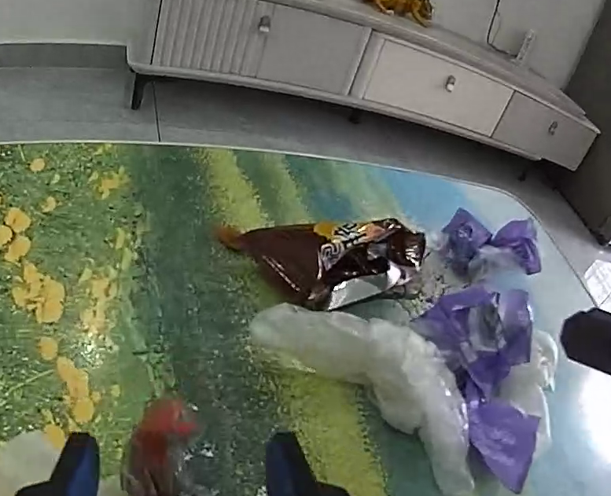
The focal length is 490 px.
[request] I want to know how far the surface at column 580, row 203 is from the camera. Measure in m.
[reply] The depth is 1.93 m.
[request] Is it more than 1 m from the camera to the surface at column 536, row 213? Reply YES or NO.
[reply] YES.
[request] At what distance from the camera does the surface at column 82, row 28 appear? Measure in m.
[reply] The camera is 1.31 m from the surface at column 82, row 28.
[request] Depth of the surface at column 588, row 225 minus depth of the surface at column 294, row 10? Measure in m.
[reply] Close to 0.70 m.
[request] In this picture, how far from the camera is the surface at column 540, row 5? Measure in m.
[reply] About 1.66 m from the camera.
[request] i need the depth for the surface at column 115, row 97
Measure in m.
[reply] Depth: 1.29 m.
